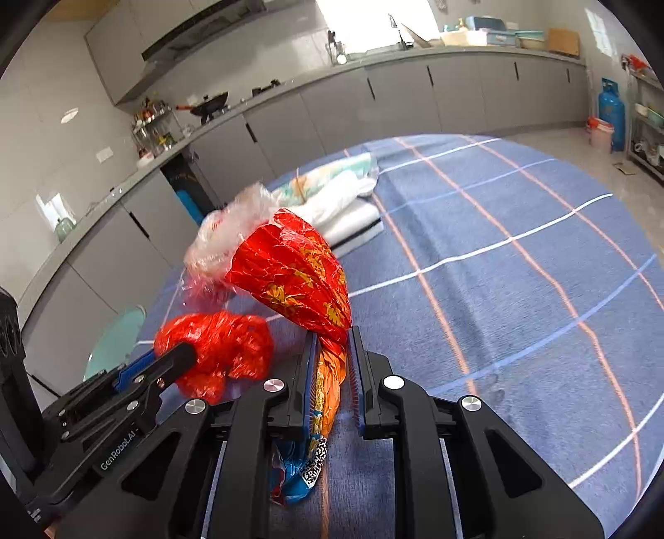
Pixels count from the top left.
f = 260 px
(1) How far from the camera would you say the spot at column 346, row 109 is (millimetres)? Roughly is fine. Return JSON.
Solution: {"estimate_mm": 1389}
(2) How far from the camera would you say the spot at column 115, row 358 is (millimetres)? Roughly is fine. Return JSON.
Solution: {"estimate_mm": 363}
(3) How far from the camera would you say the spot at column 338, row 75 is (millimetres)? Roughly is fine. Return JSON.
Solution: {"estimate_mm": 1224}
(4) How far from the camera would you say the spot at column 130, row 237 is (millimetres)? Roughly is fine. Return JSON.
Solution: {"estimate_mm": 825}
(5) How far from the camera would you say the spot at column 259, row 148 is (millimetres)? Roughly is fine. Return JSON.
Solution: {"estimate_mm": 1510}
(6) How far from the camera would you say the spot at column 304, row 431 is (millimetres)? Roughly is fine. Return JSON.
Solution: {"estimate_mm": 64}
